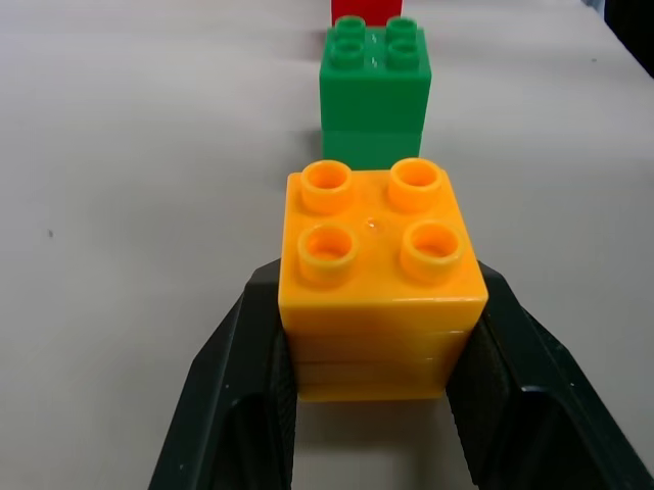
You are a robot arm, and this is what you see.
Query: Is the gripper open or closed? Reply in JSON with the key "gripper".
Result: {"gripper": "closed"}
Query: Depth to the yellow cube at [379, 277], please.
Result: 65 millimeters
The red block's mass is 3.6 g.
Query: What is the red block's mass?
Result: 3.6 g
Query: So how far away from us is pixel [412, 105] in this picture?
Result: 115 millimeters
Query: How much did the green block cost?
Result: The photo can't show what the green block cost.
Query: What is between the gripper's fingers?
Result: A yellow-orange toy block
